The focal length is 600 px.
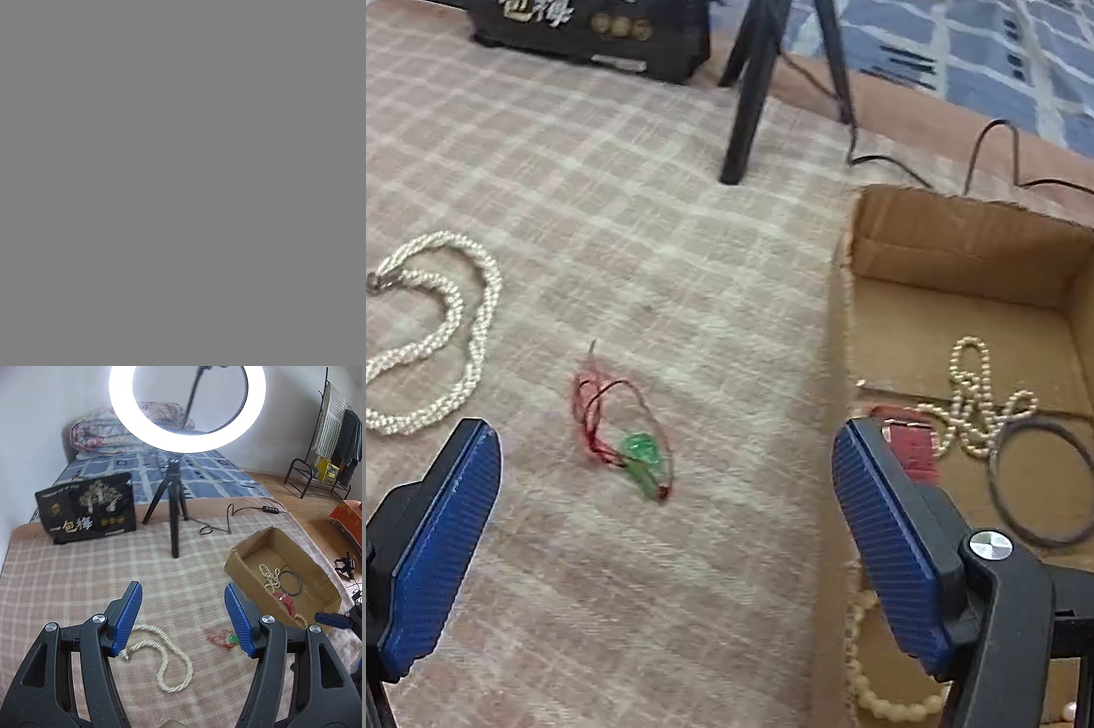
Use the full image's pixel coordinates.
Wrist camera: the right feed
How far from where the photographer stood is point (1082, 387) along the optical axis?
0.970 feet

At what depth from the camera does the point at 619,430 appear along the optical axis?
260mm

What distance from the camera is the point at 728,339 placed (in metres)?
0.30

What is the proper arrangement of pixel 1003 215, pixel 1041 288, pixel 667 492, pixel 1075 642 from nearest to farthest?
pixel 1075 642, pixel 667 492, pixel 1003 215, pixel 1041 288

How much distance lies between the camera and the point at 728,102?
1.426 feet

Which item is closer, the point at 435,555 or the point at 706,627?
the point at 435,555

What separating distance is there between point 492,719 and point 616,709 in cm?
4.6

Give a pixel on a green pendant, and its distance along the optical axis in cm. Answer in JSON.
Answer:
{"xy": [642, 452], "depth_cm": 25.4}

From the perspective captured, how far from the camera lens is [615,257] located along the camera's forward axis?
319 millimetres

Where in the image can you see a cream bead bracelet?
(882, 685)

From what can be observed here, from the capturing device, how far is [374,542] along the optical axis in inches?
2.92

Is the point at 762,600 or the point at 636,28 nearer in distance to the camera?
the point at 762,600

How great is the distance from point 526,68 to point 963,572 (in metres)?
0.50

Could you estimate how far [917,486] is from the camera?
9.5cm

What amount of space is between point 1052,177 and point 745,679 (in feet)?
1.43

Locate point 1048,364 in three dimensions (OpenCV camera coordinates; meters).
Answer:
(0.179, 0.006, 0.303)

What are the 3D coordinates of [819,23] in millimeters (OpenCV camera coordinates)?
(68, -232, 363)

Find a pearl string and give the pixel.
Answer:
(980, 395)

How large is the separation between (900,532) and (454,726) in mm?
190

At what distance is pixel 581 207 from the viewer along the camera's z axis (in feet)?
1.12

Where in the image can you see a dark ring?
[1048,482]
